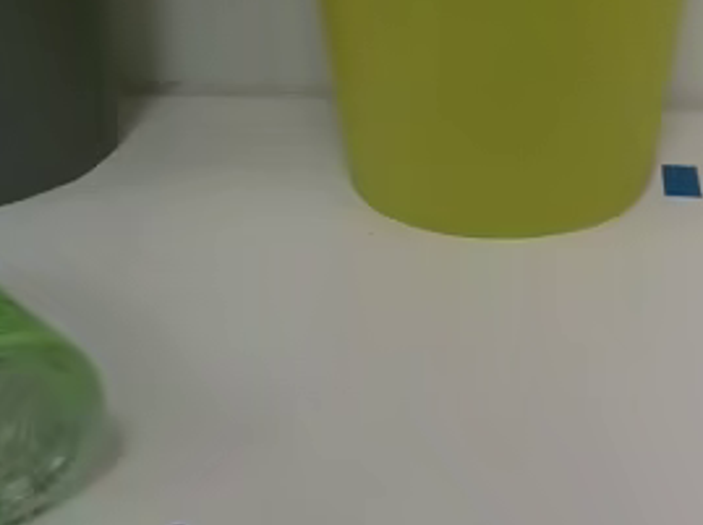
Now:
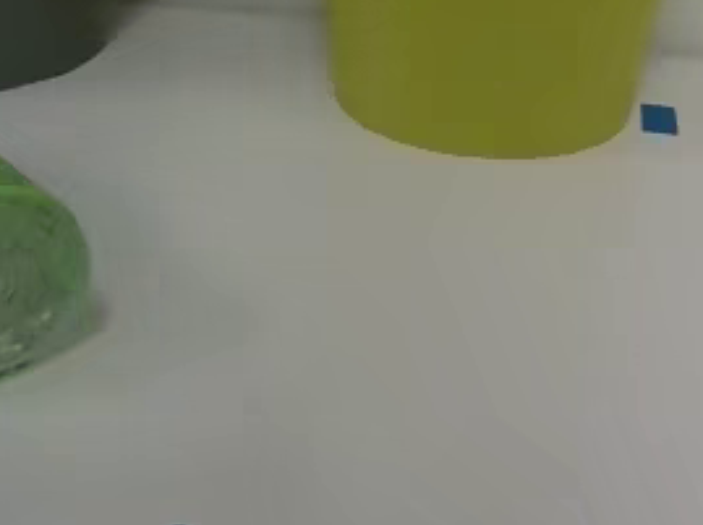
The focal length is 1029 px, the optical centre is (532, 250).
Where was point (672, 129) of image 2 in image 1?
[695, 190]
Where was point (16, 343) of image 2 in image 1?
[31, 488]
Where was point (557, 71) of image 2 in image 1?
[573, 147]
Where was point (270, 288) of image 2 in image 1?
[291, 402]
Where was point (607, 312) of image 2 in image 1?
[639, 404]
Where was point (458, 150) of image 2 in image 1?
[477, 233]
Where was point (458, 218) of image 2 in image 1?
[480, 308]
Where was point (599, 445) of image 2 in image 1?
out of view
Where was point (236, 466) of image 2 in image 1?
out of view
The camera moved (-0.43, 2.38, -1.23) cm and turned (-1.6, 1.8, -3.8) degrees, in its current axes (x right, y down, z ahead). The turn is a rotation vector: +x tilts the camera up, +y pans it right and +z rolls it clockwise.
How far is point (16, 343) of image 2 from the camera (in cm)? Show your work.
In image 1: (31, 488)
Lens distortion: small
Without the rotation = (31, 488) rotated by (1.6, -1.8, 3.8) degrees = (-21, 426)
Parallax in y = 426 − 343 = 83 px
Pixels from centre = 426 − 250 = 176 px
Depth = (focal length × move down − pixels from centre × move ahead) ÷ parallax = (1029 × 2.38 − 176 × (-1.23)) ÷ 83 = (2449.02 − (-216.48)) ÷ 83 = 2665.5 ÷ 83 = 32.1 cm
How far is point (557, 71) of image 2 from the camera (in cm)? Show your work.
In image 1: (573, 147)
Lens distortion: small
Without the rotation = (573, 147) rotated by (1.6, -1.8, 3.8) degrees = (548, 120)
Parallax in y = 120 − 71 = 49 px
Pixels from centre = 120 − 250 = -130 px
Depth = (focal length × move down − pixels from centre × move ahead) ÷ parallax = (1029 × 2.38 − (-130) × (-1.23)) ÷ 49 = (2449.02 − 159.9) ÷ 49 = 2289.12 ÷ 49 = 46.7 cm
